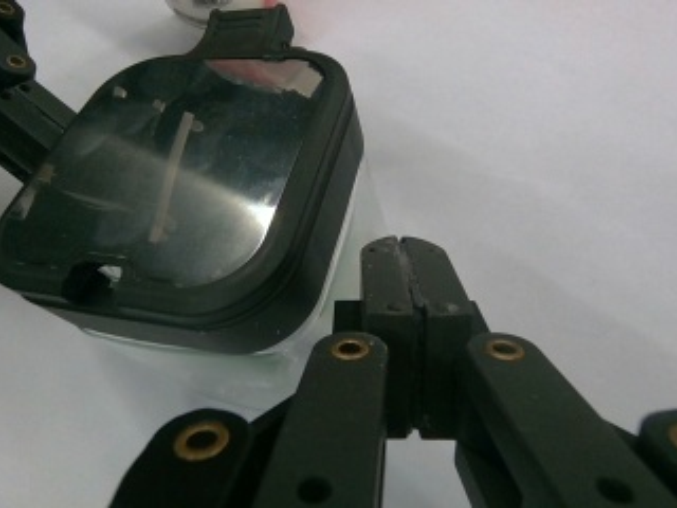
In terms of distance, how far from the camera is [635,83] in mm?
192

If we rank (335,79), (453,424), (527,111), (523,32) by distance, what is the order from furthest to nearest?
(523,32), (527,111), (335,79), (453,424)

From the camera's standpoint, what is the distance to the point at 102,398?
0.183m

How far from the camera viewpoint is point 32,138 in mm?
139

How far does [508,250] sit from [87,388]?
17.3 centimetres

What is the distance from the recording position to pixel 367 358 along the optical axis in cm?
6.9

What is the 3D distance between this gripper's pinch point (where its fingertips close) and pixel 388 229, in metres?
0.077

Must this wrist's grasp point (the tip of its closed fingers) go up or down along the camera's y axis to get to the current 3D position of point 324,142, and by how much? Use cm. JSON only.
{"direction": "up", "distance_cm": 3.2}

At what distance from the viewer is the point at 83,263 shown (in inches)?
4.08

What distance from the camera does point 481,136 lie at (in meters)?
0.200

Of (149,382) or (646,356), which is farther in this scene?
(149,382)

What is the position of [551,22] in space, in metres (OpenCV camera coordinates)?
(0.108, -0.118, 0.227)

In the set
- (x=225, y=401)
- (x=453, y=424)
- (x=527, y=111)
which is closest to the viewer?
(x=453, y=424)

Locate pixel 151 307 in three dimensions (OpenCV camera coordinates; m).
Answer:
(-0.038, 0.011, 0.096)

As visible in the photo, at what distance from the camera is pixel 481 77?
0.719 ft

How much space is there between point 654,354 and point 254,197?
0.419 feet

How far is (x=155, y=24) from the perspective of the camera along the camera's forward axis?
332 mm

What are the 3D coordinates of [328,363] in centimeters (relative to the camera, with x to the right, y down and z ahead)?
(-0.1, 1.6, 6.8)

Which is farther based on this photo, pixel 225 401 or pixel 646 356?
pixel 225 401

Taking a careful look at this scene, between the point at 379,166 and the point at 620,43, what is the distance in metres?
0.128

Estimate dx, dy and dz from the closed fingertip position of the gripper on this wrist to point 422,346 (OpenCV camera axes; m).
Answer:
(0.000, 0.010, -0.033)

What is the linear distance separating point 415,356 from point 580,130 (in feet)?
0.511

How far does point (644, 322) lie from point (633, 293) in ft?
0.035

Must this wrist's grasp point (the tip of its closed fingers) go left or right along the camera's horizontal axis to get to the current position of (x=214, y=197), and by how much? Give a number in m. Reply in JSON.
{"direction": "left", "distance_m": 0.043}

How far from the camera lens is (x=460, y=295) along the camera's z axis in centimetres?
8.3

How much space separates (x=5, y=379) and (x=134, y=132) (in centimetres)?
14.5

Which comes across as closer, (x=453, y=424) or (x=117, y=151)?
(x=453, y=424)
